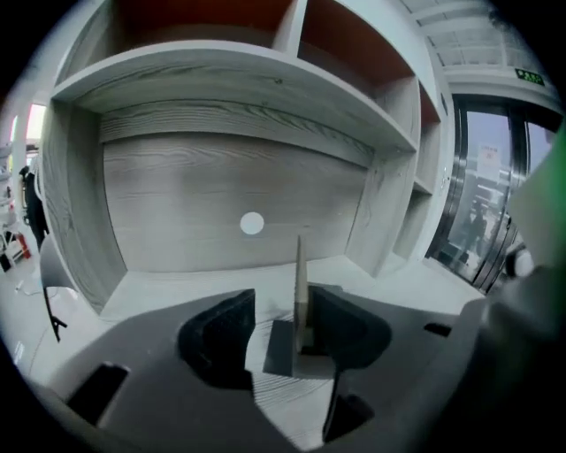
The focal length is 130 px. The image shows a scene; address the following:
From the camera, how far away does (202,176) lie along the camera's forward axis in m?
0.194

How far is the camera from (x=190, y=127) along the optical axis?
0.510 ft

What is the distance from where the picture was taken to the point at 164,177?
169 mm

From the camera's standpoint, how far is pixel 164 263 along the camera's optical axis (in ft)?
0.710

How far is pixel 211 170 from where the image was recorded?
19.7cm

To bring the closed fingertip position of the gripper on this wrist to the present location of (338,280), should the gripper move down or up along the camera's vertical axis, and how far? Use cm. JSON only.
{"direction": "down", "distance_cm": 7.4}

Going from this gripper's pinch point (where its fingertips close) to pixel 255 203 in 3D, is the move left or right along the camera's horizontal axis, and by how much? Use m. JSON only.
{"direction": "left", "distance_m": 0.064}

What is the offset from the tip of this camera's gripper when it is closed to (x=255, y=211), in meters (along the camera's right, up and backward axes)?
(-0.065, 0.083, -0.142)

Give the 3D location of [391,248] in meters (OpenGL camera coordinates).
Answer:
(0.250, -0.051, -0.263)

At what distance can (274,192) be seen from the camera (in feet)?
0.824

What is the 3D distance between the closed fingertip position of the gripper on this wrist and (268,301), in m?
0.141

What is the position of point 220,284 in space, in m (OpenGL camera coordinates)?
(-0.126, -0.114, -0.237)

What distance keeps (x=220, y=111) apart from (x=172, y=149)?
0.322 feet

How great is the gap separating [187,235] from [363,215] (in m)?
0.418

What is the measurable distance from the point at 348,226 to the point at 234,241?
303 millimetres

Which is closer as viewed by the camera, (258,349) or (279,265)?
(258,349)

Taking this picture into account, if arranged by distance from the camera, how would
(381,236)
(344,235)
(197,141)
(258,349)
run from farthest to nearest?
(344,235) > (381,236) > (197,141) > (258,349)

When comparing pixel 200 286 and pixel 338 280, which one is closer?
pixel 200 286

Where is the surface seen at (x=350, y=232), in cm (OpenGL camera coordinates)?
(19.9, -1.7, -38.0)

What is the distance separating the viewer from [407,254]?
40.1 cm

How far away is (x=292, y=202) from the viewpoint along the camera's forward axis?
27.3 centimetres

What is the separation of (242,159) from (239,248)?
17.1 cm

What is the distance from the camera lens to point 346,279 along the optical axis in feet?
0.967

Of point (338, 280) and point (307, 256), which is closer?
point (338, 280)

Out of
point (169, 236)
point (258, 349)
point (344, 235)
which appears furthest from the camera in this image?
point (344, 235)

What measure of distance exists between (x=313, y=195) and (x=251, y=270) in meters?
0.218

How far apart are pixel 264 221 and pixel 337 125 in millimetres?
241
